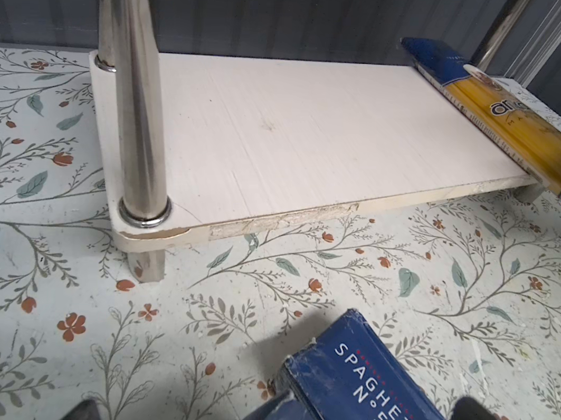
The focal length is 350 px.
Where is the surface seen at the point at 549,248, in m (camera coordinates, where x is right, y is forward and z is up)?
(0.302, 0.404, -0.041)

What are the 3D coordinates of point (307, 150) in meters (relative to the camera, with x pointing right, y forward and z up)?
(0.022, 0.294, 0.046)

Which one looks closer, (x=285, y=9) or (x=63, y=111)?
(x=63, y=111)

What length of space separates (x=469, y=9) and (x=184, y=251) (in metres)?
0.658

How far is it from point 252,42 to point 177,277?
39.8cm

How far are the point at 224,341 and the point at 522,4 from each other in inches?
19.36

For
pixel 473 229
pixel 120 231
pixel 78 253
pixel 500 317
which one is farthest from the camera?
pixel 473 229

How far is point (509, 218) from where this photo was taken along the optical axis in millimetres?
423

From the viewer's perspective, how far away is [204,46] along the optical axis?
51.8 centimetres

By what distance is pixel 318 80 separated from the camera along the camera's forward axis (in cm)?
37.9

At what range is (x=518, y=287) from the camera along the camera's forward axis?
350mm

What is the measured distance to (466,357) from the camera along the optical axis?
0.283m

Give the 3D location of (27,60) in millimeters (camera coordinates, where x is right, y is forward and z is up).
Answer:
(-273, 380, 151)

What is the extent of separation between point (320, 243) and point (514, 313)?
18.8 centimetres

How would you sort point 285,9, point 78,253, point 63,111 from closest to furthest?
point 78,253, point 63,111, point 285,9

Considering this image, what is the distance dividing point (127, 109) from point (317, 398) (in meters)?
0.170

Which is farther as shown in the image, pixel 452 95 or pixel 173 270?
pixel 452 95

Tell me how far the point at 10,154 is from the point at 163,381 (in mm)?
225

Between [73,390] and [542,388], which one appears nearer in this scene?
[73,390]

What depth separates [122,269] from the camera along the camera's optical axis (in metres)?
0.255

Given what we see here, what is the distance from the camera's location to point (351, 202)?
268mm

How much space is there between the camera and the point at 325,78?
0.384 meters

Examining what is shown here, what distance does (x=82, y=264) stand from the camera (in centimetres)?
24.9
